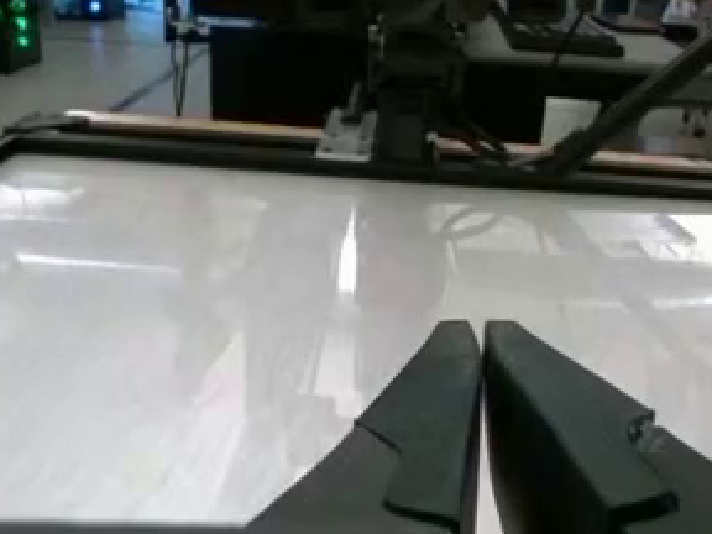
**How far from the camera would you say the point at (211, 305) is? [inches] No need to be exact. Spell it out.**
Twenty inches.

**What depth does the camera see the point at (542, 105) at? [inches] No need to be exact. Spell it out.**
Forty-eight inches.

**Between the point at (330, 273) and the point at (359, 369), what's closest to the camera?**
The point at (359, 369).

**Tell me how far into the scene the point at (241, 359) sits, measured from the camera. [inches] No need to be exact. Spell it out.**
Eighteen inches.

**camera to the point at (409, 283) longer than camera to the point at (161, 453)? (yes/no)**
Yes.

**If you stretched a string from the point at (359, 369) straight to the point at (161, 453), how long would it be? [inches] No need to be exact. Spell it out.**
Five inches.

**Give the 3D distance separating the point at (542, 105) and the point at (330, 273). [inches] No need to be exact. Spell it out.**
Thirty inches.

